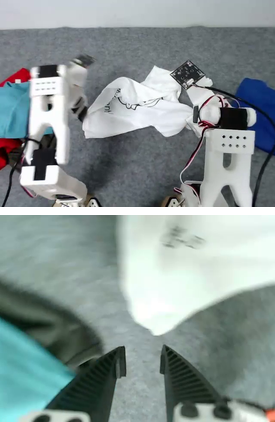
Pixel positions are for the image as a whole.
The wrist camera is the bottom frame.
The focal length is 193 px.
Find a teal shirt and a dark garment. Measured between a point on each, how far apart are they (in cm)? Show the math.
Teal shirt: at (26, 371), depth ≈ 16.0 cm
Dark garment: at (48, 327), depth ≈ 17.5 cm
Gap in the image plane ≈ 3.7 cm
Depth gap = 17.5 - 16.0 = 1.5 cm
Total distance = sqrt(gap in the image plane^2 + depth gap^2) = sqrt(3.7^2 + 1.5^2) = 4.0 cm
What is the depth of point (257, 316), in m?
0.198
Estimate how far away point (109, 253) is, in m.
0.169
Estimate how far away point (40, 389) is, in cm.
15.9
